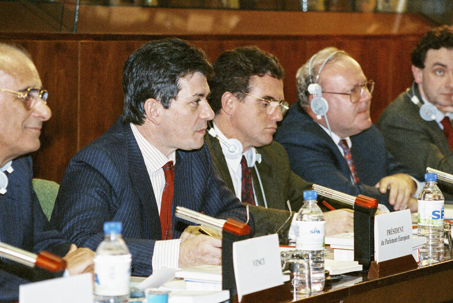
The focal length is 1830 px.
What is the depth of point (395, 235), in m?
4.089
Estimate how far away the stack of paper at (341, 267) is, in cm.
403.8
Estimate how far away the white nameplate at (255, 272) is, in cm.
380.7
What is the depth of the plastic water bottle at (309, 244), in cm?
394.9
